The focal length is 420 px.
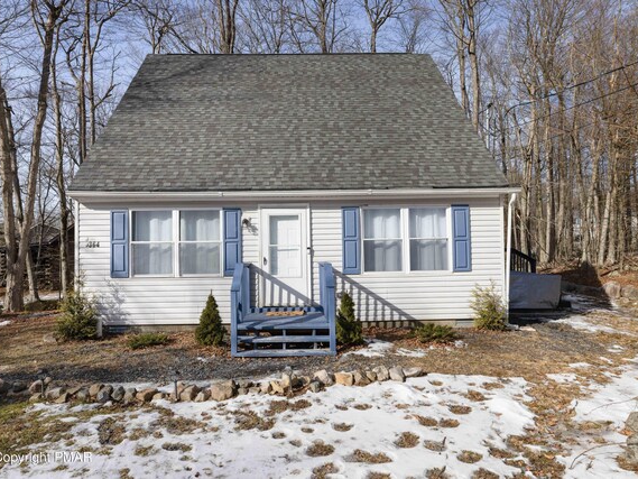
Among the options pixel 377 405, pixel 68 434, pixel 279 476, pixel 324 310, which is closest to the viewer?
pixel 279 476

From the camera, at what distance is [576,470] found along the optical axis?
10.5ft

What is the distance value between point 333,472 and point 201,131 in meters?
7.68

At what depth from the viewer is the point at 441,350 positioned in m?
6.43

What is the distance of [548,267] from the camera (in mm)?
16777

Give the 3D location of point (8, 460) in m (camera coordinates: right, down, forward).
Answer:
(-2.42, 1.72, 3.23)

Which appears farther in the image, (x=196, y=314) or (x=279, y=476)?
(x=196, y=314)

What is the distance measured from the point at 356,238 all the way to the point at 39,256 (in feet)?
63.6

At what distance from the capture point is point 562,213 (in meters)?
17.1

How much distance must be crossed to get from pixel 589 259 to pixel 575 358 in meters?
10.2

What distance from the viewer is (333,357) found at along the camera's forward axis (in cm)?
604

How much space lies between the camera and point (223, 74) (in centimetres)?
1081

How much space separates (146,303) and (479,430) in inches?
240

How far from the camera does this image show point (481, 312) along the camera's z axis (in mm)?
7889

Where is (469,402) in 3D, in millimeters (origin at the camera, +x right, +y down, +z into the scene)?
(1561, 1693, 4456)

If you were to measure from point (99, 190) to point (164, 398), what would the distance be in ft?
15.1

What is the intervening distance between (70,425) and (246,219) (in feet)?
15.3

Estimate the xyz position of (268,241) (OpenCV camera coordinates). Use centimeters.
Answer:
(-96, 4, 796)

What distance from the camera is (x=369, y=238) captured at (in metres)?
8.05

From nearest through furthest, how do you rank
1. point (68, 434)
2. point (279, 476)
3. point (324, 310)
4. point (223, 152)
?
1. point (279, 476)
2. point (68, 434)
3. point (324, 310)
4. point (223, 152)

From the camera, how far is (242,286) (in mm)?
7321

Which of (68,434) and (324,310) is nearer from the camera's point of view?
(68,434)

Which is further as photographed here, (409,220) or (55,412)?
(409,220)
